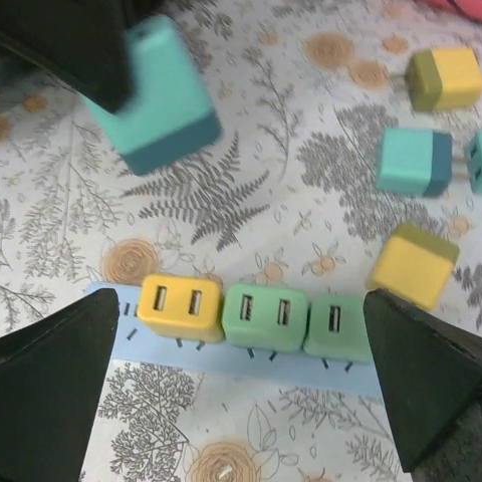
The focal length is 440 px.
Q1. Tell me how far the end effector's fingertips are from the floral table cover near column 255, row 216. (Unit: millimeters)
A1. 164 millimeters.

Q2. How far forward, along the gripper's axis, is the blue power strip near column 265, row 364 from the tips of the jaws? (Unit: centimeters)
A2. 3.1 centimeters.

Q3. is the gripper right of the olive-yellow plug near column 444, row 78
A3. No.

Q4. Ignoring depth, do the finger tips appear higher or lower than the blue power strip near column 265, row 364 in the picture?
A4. Higher.

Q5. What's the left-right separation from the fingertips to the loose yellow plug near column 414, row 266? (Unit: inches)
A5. Right 4.1 inches.

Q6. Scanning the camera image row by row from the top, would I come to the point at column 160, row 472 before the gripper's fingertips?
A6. No.

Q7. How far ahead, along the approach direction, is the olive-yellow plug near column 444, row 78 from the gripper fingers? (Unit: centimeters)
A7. 20.8 centimeters.

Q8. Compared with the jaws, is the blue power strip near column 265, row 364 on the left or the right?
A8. Right.

